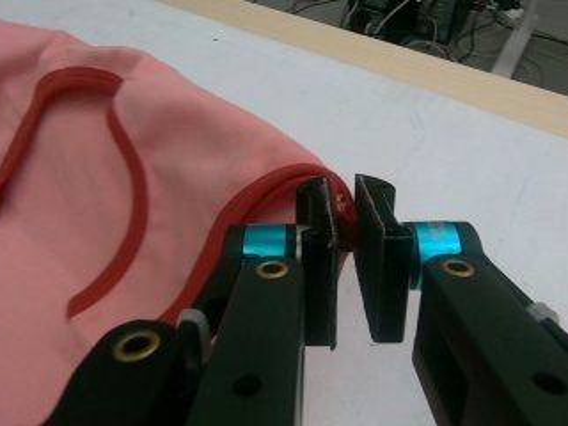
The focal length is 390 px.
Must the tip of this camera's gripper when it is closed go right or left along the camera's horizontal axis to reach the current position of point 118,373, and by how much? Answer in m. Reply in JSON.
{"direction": "left", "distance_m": 0.036}

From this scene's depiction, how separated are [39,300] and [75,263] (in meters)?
0.025

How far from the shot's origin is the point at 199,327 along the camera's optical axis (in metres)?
0.064

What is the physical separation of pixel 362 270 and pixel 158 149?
0.129 m

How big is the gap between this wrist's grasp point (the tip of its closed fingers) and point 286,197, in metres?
0.042

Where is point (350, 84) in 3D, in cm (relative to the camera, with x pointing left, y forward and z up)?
(-5.4, 30.9, 10.4)

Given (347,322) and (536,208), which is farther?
(536,208)

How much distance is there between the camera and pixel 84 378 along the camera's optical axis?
0.051 m

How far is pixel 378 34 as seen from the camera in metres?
1.457

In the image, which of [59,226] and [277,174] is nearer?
[277,174]

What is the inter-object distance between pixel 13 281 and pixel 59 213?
0.044 metres

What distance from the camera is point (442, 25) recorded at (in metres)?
1.498

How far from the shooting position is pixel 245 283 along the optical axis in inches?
2.66

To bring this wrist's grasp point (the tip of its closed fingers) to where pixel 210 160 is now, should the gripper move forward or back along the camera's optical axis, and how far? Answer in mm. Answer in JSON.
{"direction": "forward", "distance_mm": 65}

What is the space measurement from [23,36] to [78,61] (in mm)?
45

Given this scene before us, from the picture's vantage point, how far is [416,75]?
31.9 cm

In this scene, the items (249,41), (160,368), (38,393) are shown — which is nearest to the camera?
(160,368)

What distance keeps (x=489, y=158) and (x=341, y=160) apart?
3.85 inches

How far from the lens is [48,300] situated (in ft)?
0.700

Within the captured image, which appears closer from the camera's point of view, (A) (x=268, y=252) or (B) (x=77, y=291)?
(A) (x=268, y=252)

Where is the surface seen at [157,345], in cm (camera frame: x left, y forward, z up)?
(1.8, 5.7, -1.9)

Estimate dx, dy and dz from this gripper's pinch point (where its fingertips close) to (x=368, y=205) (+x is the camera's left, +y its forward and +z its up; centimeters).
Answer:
(-0.7, -1.6, 0.8)

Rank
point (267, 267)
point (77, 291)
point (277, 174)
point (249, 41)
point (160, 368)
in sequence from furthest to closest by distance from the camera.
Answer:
point (249, 41), point (77, 291), point (277, 174), point (267, 267), point (160, 368)

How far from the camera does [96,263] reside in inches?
8.57

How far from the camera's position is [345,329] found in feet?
0.625

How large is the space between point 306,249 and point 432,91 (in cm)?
26.1

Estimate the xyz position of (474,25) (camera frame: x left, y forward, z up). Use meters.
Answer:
(-0.804, 1.573, 0.788)
